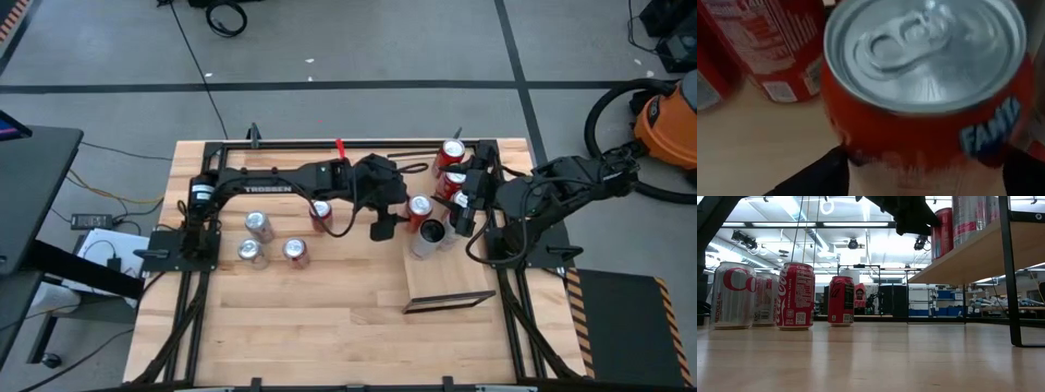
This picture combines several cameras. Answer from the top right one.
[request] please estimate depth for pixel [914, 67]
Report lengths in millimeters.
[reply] about 82 millimeters
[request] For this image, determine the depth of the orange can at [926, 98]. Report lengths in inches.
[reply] about 3.1 inches
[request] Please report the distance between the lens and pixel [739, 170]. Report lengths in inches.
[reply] about 8.4 inches
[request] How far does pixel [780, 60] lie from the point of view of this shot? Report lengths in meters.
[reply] about 0.193 meters
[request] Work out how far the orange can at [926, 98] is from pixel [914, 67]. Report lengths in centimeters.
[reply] about 0.9 centimeters
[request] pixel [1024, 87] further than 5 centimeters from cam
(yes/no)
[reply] yes
